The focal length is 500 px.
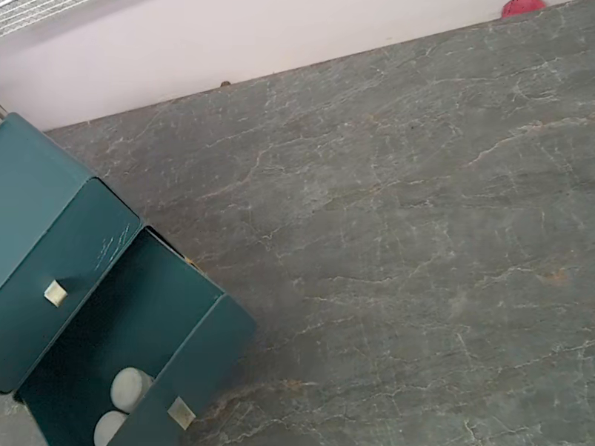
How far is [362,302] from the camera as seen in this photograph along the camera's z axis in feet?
1.641

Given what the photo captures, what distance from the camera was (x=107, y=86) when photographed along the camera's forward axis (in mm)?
781

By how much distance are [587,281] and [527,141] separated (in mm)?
144

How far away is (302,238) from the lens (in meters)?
0.563

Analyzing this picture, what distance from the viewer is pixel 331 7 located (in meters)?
0.632

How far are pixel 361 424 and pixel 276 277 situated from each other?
166 millimetres

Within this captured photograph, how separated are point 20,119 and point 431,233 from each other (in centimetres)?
42.7

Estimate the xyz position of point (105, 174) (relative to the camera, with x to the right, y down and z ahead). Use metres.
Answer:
(-0.308, -0.073, 0.753)

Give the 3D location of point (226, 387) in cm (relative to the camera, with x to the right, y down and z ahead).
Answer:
(-7.5, 15.5, 50.3)

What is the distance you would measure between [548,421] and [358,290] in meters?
0.177

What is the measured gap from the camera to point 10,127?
472 mm

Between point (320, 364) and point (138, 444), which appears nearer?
point (138, 444)

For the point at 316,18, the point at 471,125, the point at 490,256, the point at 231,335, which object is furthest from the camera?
the point at 316,18

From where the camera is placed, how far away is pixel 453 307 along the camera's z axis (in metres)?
0.471

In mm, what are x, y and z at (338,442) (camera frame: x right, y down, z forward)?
(32, 176, 444)

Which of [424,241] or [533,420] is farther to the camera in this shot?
[424,241]

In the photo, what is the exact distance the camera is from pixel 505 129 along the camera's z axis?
0.544 metres

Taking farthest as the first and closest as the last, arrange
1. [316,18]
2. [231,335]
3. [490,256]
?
[316,18] > [490,256] > [231,335]

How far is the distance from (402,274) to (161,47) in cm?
46.0

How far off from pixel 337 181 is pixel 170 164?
0.864 feet

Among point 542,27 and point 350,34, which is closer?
point 542,27

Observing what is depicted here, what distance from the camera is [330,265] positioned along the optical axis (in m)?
0.532

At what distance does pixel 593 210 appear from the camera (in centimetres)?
47.5
